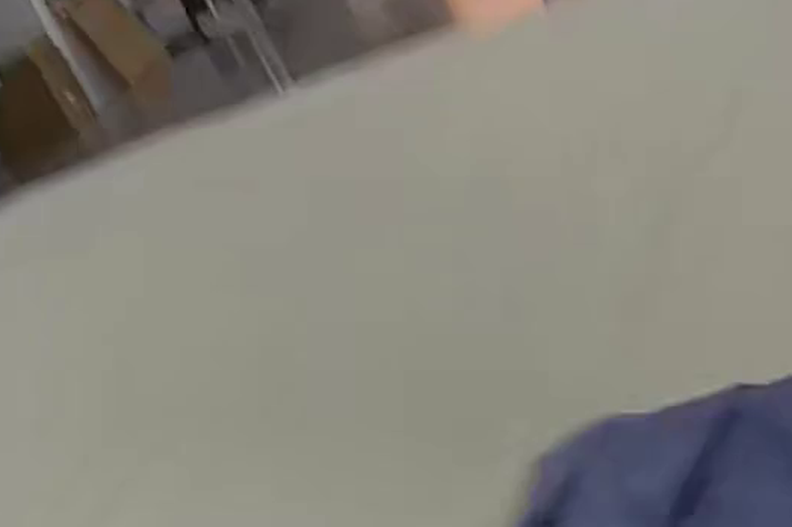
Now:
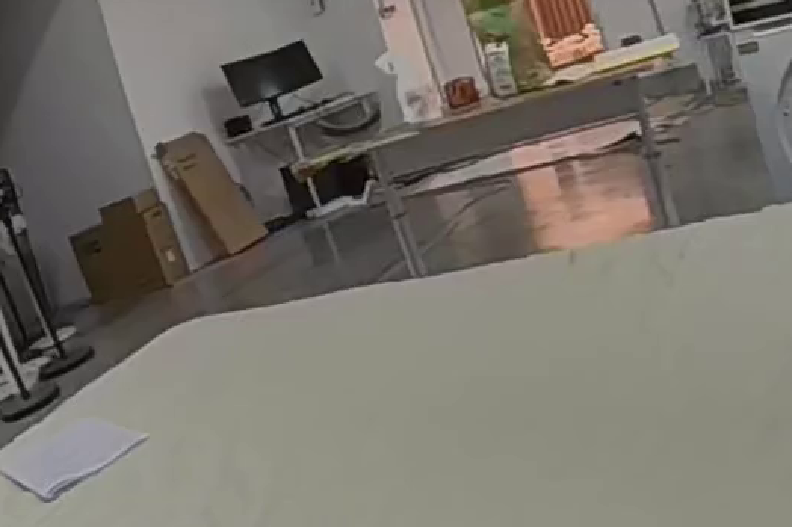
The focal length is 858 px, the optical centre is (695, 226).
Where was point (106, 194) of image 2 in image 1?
out of view
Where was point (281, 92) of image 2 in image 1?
out of view
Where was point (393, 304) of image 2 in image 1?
[172, 161]
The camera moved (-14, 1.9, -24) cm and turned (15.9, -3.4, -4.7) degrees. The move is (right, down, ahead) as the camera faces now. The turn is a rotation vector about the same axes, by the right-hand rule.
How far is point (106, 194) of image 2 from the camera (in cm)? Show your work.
Match in image 1: out of view, so can't triangulate
Depth by eye ~ 503.8 cm
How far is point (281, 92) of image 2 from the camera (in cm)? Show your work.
Match in image 1: out of view, so can't triangulate
Depth by eye ~ 575.3 cm
